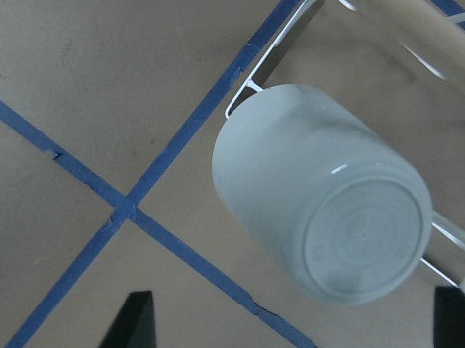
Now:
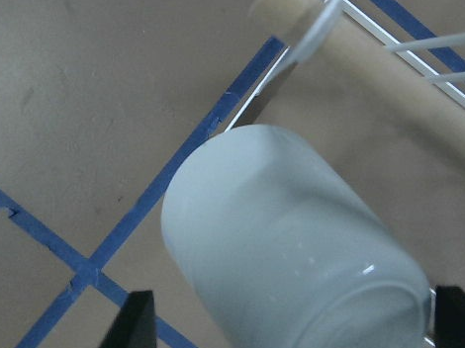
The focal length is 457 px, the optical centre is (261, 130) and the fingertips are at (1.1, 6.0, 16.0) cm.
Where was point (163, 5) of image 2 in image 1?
out of view
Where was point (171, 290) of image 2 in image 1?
[201, 223]
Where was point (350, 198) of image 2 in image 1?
[365, 128]
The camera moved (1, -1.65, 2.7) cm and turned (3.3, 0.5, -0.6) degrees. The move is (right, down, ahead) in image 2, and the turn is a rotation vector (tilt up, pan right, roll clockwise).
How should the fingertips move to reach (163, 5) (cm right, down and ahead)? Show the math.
Same point in image 1: out of view, so can't triangulate
Depth: about 27.0 cm
Right of the camera = (x - centre x) * depth / focal length = (163 - 261) * 27.0 / 457 = -5.8 cm
Down from the camera = (y - centre y) * depth / focal length = (5 - 130) * 27.0 / 457 = -7.4 cm
Offset = (right, down, depth) - fingertips = (-5.8, -7.4, 27.0) - (1.1, 6.0, 16.0) = (-6.9, -13.4, 11.0) cm
Between the fingers? no
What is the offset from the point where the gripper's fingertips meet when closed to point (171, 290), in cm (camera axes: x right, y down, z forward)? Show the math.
Same point in image 1: (201, 223)
Lens distortion: small
Without the rotation = (201, 223) rotated by (-3.3, -0.5, 0.6) degrees = (195, 250)
Shift in y = 250 - 290 = -40 px
Pixels from centre = 250 - 130 = 120 px
Depth = (focal length * move down - pixels from centre * move ahead) / shift = (457 * (-1.65) - 120 * 2.7) / (-40) = (-754.05 - 324) / (-40) = -1078.05 / (-40) = 27.0 cm
Right of the camera = (x - centre x) * depth / focal length = (171 - 261) * 27.0 / 457 = -5.3 cm
Down from the camera = (y - centre y) * depth / focal length = (290 - 130) * 27.0 / 457 = 9.5 cm
Offset = (right, down, depth) - fingertips = (-5.3, 9.5, 27.0) - (1.1, 6.0, 16.0) = (-6.4, 3.5, 11.0) cm
Between the fingers? no
